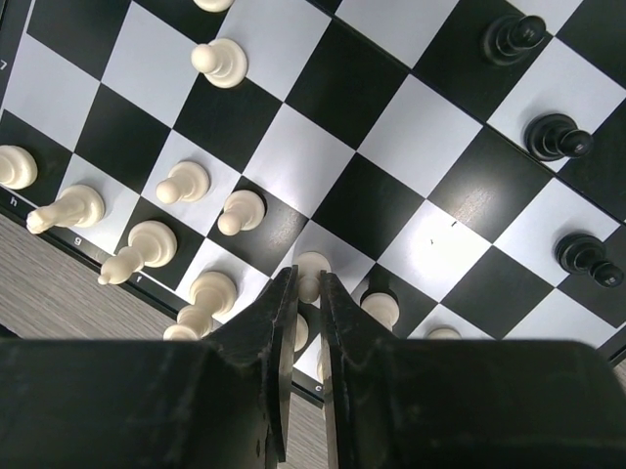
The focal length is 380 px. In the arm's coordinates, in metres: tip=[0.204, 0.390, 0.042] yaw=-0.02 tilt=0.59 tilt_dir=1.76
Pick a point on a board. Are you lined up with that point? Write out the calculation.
Board: at (373, 127)
Going straight down, the gripper lands at: (307, 280)
Error right in the image: about 0.022 m
Error up in the image: about 0.057 m
Image right, in the arm's axes = (cos(yaw), sin(yaw)) = (cos(-0.02), sin(-0.02)) = (1.000, -0.020)
Image up, in the arm's axes = (-sin(yaw), cos(yaw)) = (0.020, 1.000)
Move = error right * image right + error up * image up = 0.022 * (1.000, -0.020) + 0.057 * (0.020, 1.000) = (0.023, 0.057) m
New position = tip + move = (0.204, 0.390) + (0.023, 0.057) = (0.227, 0.447) m
Distance to move = sqrt(0.023^2 + 0.057^2) = 0.061 m
Lined up (within 0.02 m)? 0.061 >= 0.02, so no
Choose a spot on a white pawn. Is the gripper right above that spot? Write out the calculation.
White pawn: at (153, 244)
Going straight down, the gripper lands at: (307, 280)
Error right in the image: about -0.061 m
Error up in the image: about 0.012 m
Image right, in the arm's axes = (cos(yaw), sin(yaw)) = (cos(-0.02), sin(-0.02)) = (1.000, -0.020)
Image up, in the arm's axes = (-sin(yaw), cos(yaw)) = (0.020, 1.000)
Move = error right * image right + error up * image up = -0.061 * (1.000, -0.020) + 0.012 * (0.020, 1.000) = (-0.061, 0.013) m
New position = tip + move = (0.204, 0.390) + (-0.061, 0.013) = (0.143, 0.403) m
Distance to move = sqrt((-0.061)^2 + 0.013^2) = 0.062 m
Lined up (within 0.02 m)? 0.062 >= 0.02, so no
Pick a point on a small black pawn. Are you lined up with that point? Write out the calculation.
Small black pawn: at (581, 253)
Going straight down, the gripper lands at: (307, 280)
Error right in the image: about 0.097 m
Error up in the image: about 0.016 m
Image right, in the arm's axes = (cos(yaw), sin(yaw)) = (cos(-0.02), sin(-0.02)) = (1.000, -0.020)
Image up, in the arm's axes = (-sin(yaw), cos(yaw)) = (0.020, 1.000)
Move = error right * image right + error up * image up = 0.097 * (1.000, -0.020) + 0.016 * (0.020, 1.000) = (0.097, 0.014) m
New position = tip + move = (0.204, 0.390) + (0.097, 0.014) = (0.301, 0.404) m
Distance to move = sqrt(0.097^2 + 0.014^2) = 0.098 m
Lined up (within 0.02 m)? 0.098 >= 0.02, so no
